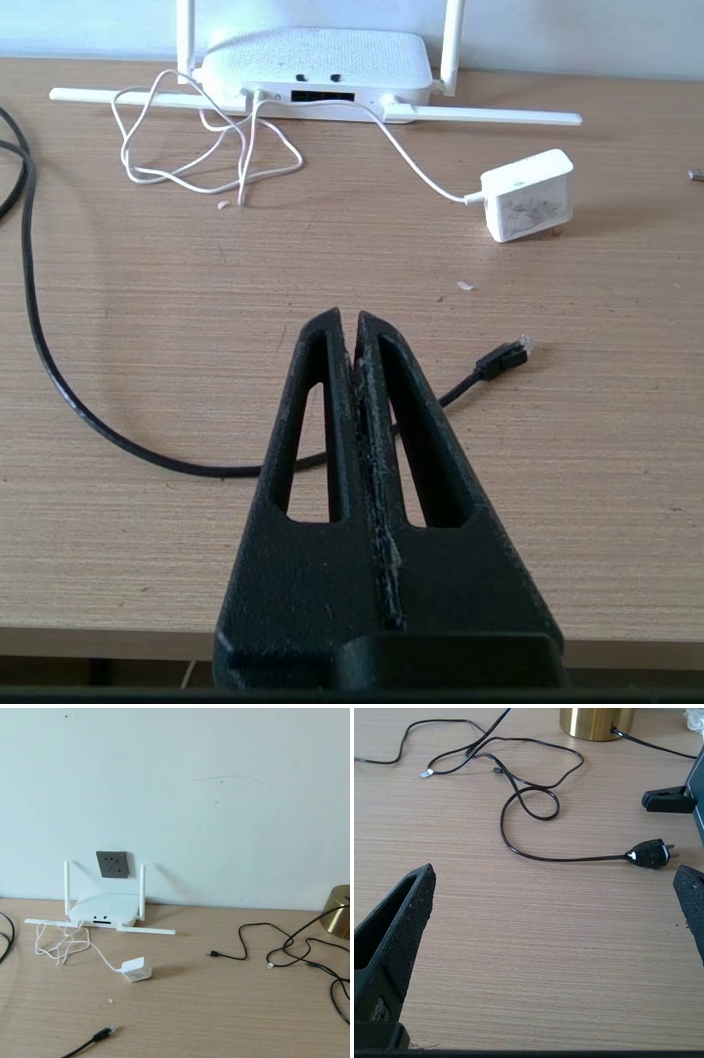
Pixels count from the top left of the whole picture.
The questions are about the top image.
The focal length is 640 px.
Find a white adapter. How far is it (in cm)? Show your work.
Location: (527, 193)
Opposite edges: (484, 209), (572, 182)
Size in pixels = √((572 - 484)² + (209 - 182)²) = 92 px
Actual size ≈ 6.0 cm
Depth = focal length × actual size / size in pixels = 640 × 6.0 / 92 = 41.7 cm
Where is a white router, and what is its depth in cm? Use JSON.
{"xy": [316, 71], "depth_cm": 57.1}
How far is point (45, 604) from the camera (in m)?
0.281
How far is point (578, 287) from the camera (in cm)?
43.1
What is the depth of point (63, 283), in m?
0.410
